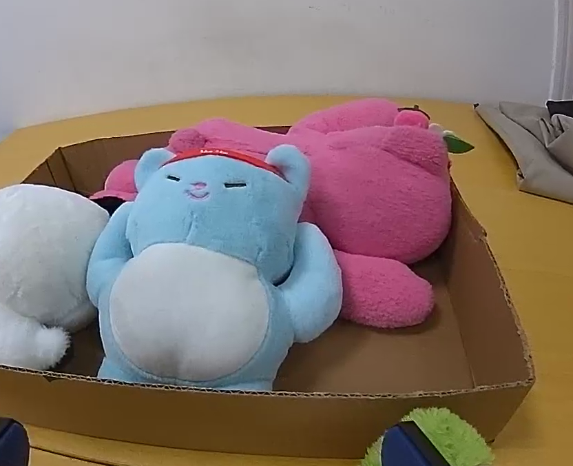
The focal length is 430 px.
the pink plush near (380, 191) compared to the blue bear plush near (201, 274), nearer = the blue bear plush
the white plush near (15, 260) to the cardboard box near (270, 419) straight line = 197 millimeters
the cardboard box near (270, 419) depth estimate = 203 millimeters
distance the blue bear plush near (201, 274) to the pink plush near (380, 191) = 154 millimeters
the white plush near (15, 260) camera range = 244 millimeters
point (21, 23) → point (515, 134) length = 1007 millimeters
